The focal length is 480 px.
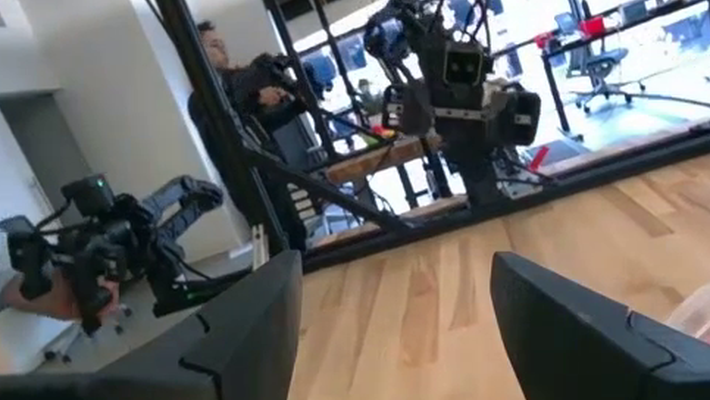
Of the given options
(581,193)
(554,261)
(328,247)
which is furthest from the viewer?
(328,247)

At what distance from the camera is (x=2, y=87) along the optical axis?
3.584 meters

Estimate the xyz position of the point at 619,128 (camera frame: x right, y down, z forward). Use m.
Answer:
(1.819, -0.490, 3.240)

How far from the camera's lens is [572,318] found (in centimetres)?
7.4

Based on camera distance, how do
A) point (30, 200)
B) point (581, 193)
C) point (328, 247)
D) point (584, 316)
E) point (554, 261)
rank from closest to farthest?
point (584, 316)
point (554, 261)
point (581, 193)
point (328, 247)
point (30, 200)

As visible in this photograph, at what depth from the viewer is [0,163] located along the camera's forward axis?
11.239ft

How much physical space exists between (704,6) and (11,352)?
5437mm

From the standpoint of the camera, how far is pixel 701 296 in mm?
382

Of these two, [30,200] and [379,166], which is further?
[30,200]

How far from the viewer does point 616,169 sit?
0.690m

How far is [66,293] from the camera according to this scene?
0.661 meters

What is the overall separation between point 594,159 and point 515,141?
261mm

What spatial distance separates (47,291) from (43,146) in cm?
379.3

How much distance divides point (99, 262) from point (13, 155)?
3596 mm

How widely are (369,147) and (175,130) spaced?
267.4 centimetres

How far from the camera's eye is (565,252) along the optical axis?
552 millimetres

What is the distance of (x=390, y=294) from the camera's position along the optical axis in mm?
622

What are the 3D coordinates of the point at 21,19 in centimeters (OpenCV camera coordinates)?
(-269.7, -145.8, 386.2)

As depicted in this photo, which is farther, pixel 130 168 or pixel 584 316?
pixel 130 168

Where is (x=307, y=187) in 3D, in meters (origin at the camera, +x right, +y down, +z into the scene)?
(-0.076, -0.021, 0.788)

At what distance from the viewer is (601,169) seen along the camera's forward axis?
2.311 feet

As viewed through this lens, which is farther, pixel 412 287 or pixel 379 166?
pixel 379 166

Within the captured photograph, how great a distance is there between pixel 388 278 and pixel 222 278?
13.44 inches
